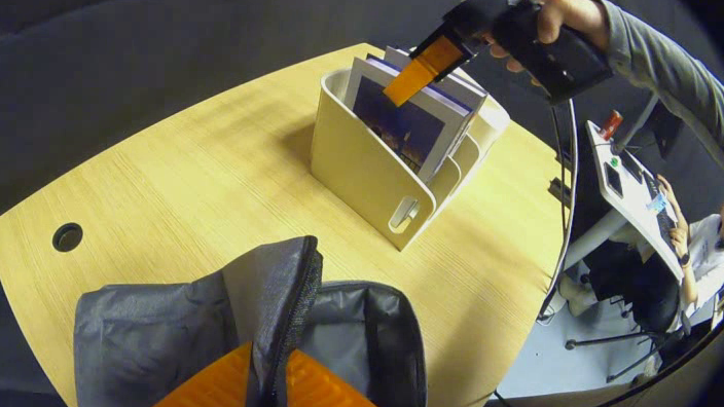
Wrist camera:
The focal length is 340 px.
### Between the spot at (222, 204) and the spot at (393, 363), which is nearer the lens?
The spot at (393, 363)

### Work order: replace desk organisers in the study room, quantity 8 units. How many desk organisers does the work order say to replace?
8 units

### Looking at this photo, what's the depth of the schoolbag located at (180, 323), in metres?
0.305 meters

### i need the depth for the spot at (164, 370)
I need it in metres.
0.262 meters

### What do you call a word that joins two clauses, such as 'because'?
A conjunction

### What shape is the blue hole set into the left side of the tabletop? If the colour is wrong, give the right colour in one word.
Black

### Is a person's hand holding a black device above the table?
Yes, a hand at the top right is holding a black device with an orange part.

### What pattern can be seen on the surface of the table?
Light wood grain

